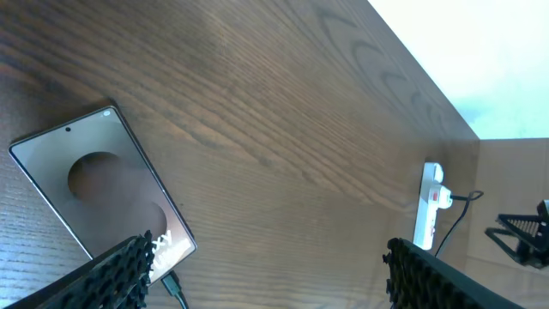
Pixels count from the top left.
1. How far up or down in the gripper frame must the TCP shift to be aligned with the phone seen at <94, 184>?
5.2 centimeters down
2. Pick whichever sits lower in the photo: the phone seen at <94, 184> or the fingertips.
The fingertips
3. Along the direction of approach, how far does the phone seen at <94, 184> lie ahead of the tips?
12.5 centimeters
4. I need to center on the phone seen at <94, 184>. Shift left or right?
Left
